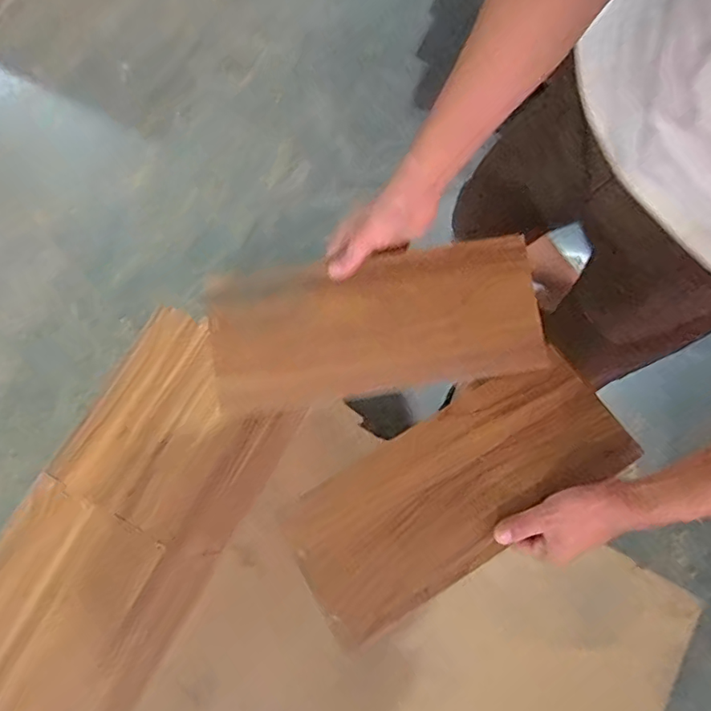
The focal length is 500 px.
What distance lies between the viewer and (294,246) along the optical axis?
1366mm

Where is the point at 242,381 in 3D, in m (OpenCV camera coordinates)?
(-0.116, 0.027, 0.518)

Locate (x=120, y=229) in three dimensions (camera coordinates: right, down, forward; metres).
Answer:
(-0.680, -0.366, 1.450)

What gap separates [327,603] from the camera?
46.5cm

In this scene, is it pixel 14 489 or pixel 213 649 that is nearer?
pixel 213 649

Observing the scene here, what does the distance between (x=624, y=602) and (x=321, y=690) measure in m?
0.658

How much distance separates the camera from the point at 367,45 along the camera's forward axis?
4.937 ft

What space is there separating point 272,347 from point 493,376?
0.775ft

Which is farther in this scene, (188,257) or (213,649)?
(188,257)

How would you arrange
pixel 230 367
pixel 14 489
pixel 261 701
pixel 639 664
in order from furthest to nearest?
pixel 14 489
pixel 261 701
pixel 639 664
pixel 230 367

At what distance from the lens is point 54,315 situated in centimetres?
135.0

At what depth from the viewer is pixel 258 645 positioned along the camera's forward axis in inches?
44.35

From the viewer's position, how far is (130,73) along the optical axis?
1578 millimetres

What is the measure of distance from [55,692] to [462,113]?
953 millimetres

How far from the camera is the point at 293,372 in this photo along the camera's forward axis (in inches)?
20.58

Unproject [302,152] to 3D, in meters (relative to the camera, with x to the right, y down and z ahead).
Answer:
(-0.155, -0.598, 1.469)

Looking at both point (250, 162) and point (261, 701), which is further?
point (250, 162)

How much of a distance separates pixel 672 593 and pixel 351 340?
37.13 inches

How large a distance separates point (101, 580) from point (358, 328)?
24.05 inches

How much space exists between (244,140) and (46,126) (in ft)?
1.995

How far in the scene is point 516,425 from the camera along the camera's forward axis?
52.4cm

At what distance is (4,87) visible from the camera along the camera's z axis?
1.490m

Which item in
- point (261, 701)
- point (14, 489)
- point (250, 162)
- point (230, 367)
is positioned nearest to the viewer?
point (230, 367)
